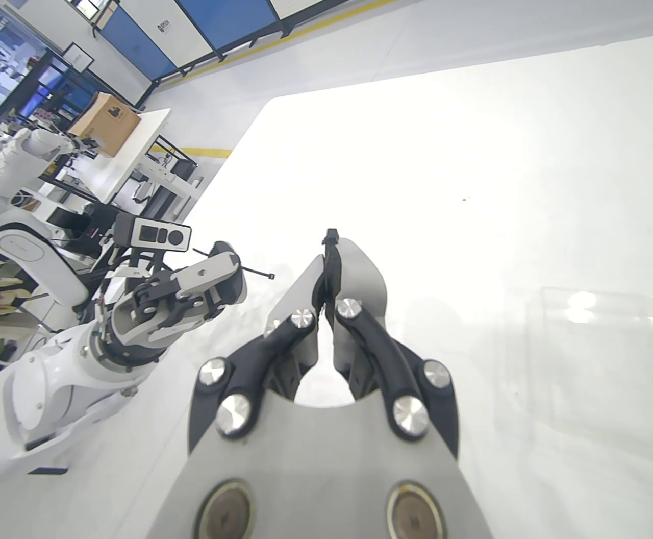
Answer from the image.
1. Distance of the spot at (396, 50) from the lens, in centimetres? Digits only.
154.3
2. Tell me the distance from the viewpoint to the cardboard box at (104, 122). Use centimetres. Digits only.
128.5
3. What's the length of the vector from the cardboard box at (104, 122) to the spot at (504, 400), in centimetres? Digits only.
204.1
